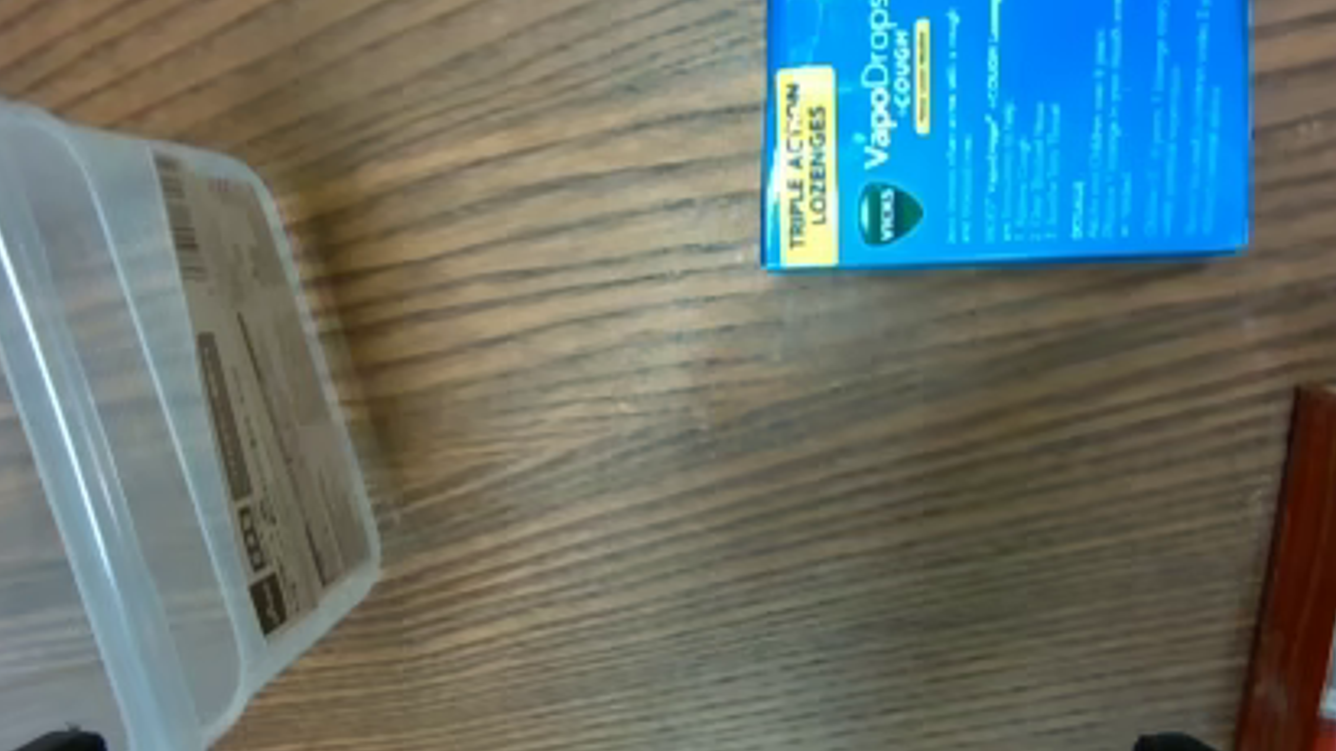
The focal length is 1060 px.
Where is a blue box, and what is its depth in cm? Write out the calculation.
Location: (1006, 118)
Opposite edges: (768, 48), (1246, 48)
Span in the image = 1246 - 768 = 478 px
Real span ≈ 7.6 cm
Depth = focal length × real span / span in the image = 1060 × 7.6 / 478 = 16.9 cm
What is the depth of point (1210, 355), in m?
0.20
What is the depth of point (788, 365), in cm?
22.4
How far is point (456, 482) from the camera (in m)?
0.25
